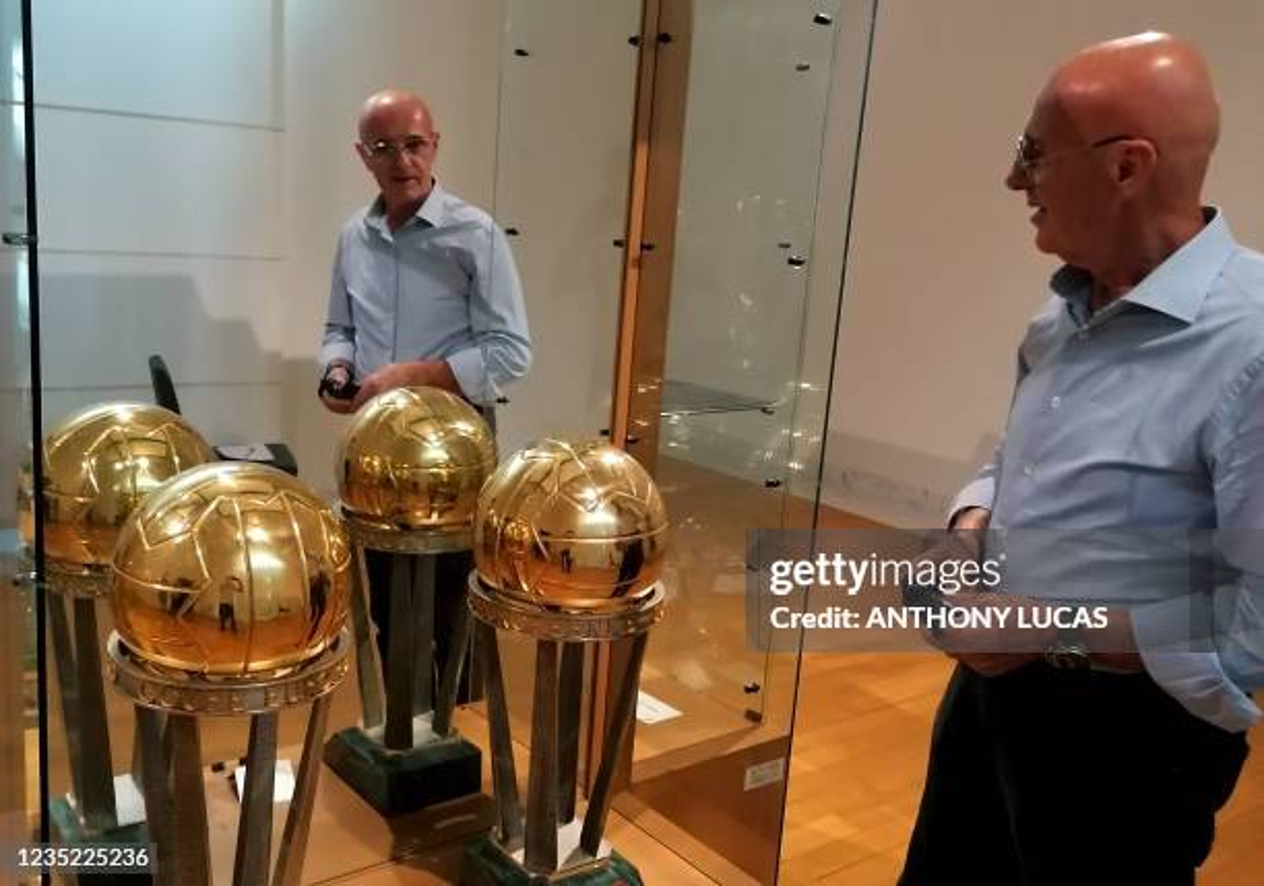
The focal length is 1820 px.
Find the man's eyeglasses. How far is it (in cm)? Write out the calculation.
Location: (1037, 157)
Edge pixels: (1015, 157), (1134, 137)
Size in pixels = √((1134 - 1015)² + (157 - 137)²) = 121 px
True size ≈ 12.5 cm
Depth = focal length · true size / size in pixels = 1820 · 12.5 / 121 = 188.0 cm
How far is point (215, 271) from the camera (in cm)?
208.9
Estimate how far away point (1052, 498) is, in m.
1.869
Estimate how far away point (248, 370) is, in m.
2.133
